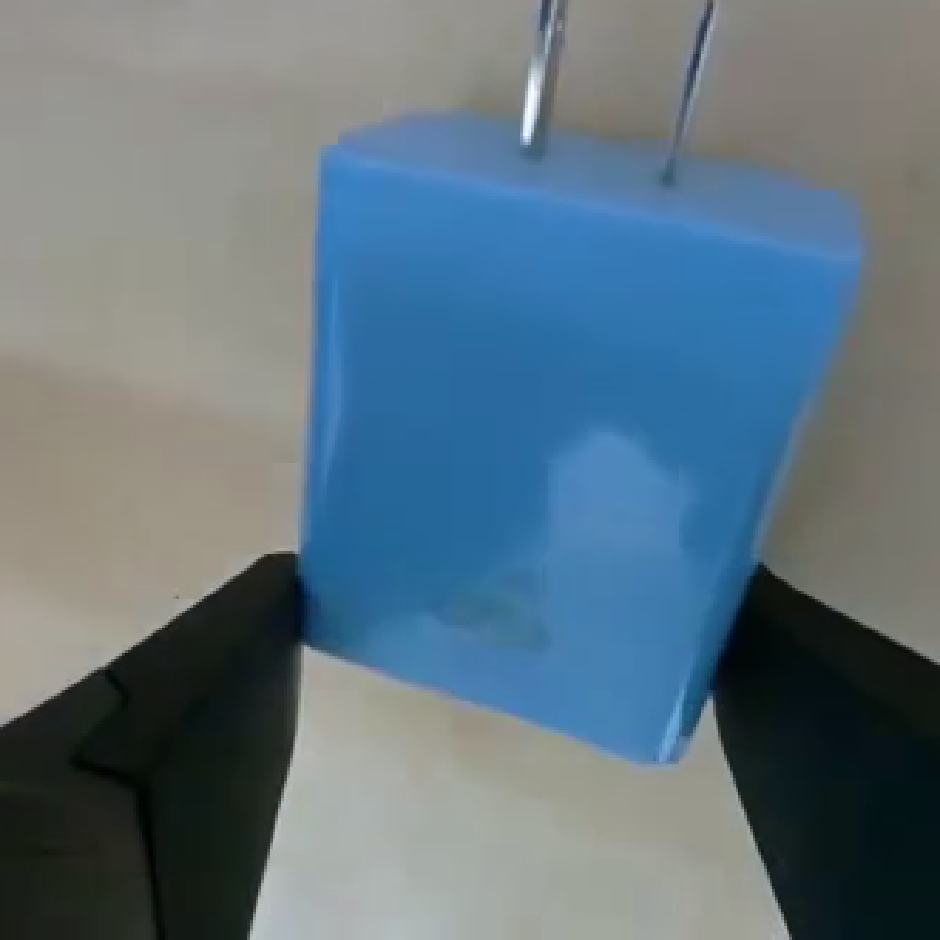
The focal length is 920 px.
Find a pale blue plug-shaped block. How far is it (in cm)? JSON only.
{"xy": [563, 430], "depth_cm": 8.3}
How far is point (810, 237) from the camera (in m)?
0.07
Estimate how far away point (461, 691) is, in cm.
9.8
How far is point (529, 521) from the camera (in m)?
0.09
